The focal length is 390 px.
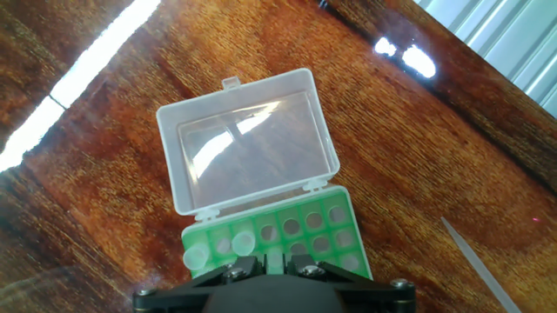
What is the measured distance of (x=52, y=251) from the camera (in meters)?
0.42

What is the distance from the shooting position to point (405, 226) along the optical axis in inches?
16.29

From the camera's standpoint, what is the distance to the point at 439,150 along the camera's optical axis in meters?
0.41

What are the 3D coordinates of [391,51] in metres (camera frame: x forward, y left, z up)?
(0.412, -0.115, 0.106)

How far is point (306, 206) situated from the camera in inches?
11.00

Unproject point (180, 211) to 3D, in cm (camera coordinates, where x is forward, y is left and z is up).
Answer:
(29.1, 7.4, -4.4)

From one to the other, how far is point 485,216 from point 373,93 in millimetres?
173

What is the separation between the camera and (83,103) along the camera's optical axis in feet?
1.36

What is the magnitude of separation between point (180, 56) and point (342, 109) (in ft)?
0.59

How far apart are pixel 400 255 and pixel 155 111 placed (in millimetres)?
299

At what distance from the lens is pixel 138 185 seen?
16.39 inches

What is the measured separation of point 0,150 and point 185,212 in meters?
0.26

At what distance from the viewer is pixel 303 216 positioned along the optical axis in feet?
0.92

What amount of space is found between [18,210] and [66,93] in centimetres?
13.5

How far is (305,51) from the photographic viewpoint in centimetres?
41.2

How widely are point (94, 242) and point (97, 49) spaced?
0.664 feet

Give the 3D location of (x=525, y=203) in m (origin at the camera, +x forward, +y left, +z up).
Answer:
(0.412, -0.255, -0.052)

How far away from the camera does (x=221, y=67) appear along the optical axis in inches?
16.26
